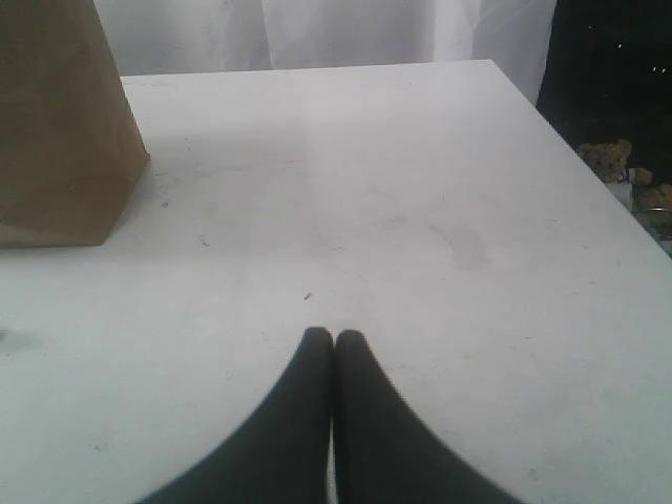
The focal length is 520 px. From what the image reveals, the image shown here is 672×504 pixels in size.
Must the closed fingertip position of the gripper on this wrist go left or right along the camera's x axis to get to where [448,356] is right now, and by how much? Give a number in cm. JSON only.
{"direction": "right", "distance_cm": 6.9}

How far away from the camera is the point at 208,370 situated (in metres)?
0.31

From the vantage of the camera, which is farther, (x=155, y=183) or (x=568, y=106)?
(x=568, y=106)

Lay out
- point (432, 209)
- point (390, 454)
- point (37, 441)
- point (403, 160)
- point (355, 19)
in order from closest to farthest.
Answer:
point (390, 454) < point (37, 441) < point (432, 209) < point (403, 160) < point (355, 19)

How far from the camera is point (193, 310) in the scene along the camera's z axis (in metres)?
0.35

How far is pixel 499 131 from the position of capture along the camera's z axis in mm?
545

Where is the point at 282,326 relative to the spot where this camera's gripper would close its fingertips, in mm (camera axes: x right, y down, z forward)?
(-33, 30, 217)

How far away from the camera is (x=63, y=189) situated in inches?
14.98

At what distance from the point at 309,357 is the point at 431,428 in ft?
0.66

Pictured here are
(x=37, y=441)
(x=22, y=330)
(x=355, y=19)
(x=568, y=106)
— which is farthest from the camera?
(x=568, y=106)

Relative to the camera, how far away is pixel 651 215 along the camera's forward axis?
1349 mm

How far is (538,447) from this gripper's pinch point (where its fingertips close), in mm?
197

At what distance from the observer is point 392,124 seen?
56.7 cm

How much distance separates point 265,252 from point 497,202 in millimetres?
202

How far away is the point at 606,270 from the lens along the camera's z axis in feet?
1.22

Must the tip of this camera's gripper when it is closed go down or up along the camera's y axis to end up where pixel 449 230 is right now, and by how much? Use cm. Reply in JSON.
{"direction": "up", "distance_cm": 3.2}

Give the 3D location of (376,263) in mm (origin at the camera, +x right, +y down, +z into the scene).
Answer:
(31, 24, 383)

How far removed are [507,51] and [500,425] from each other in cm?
62.7

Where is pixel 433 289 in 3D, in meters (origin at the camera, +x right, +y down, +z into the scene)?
(0.068, 0.041, 0.361)

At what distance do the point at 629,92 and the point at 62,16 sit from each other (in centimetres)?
211.5

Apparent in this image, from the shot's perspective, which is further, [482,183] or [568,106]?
[568,106]

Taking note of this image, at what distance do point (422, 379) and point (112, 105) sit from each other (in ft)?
1.06

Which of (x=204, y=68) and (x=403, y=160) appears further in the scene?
(x=204, y=68)

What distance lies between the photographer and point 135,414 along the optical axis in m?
0.29

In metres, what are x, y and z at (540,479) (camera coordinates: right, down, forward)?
(0.100, 0.121, 0.254)

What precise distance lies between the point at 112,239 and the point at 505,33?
1.996 feet

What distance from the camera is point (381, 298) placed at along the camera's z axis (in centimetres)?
35.4
